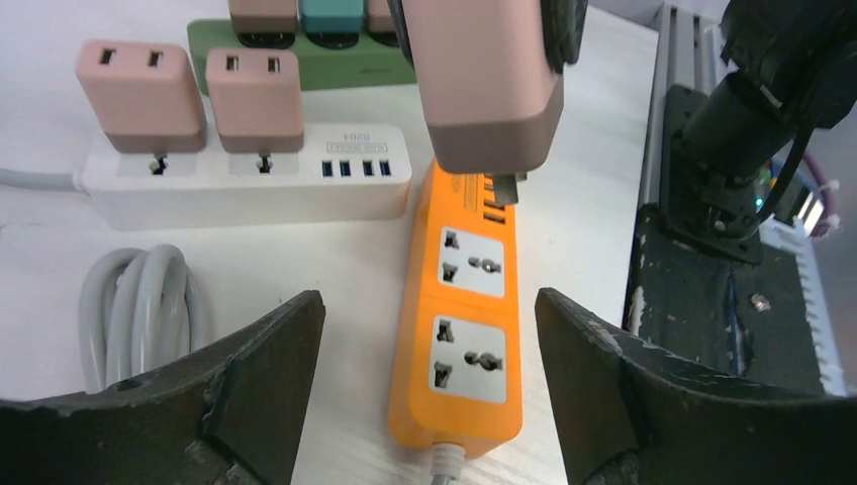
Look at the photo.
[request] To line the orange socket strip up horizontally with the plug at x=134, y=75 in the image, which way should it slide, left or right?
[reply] left
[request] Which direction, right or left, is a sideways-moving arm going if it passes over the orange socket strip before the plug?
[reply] left
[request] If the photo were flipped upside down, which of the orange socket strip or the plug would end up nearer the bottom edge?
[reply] the plug
